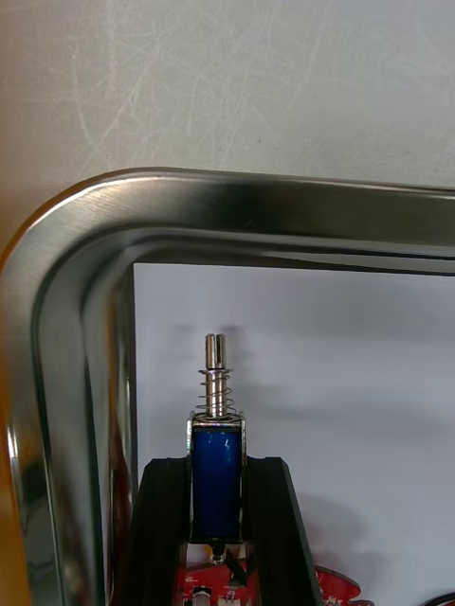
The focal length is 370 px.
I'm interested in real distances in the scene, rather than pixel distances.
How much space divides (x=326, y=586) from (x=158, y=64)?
0.569 ft

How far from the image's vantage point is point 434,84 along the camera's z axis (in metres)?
0.098

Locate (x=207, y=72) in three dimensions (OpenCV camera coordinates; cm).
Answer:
(-0.3, -5.7, 9.5)

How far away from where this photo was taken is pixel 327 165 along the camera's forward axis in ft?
0.338

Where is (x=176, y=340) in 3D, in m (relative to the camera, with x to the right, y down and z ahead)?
(-0.013, 0.014, 0.115)

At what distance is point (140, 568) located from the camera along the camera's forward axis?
0.223 ft

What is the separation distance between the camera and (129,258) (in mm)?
104

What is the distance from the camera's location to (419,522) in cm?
14.2

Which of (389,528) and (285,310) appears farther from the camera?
(389,528)

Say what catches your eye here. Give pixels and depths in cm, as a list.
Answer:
- metal tray (237,204): 7.6 cm

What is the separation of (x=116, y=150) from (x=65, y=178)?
1.6 cm

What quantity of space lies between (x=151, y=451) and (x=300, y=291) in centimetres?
7.4

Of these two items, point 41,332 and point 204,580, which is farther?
point 204,580

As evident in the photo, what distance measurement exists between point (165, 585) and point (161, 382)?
0.060m

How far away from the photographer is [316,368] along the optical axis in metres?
0.120

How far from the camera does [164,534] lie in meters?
0.076

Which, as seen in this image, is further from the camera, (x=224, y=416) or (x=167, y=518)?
(x=224, y=416)

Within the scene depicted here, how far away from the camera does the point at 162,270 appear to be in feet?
0.354
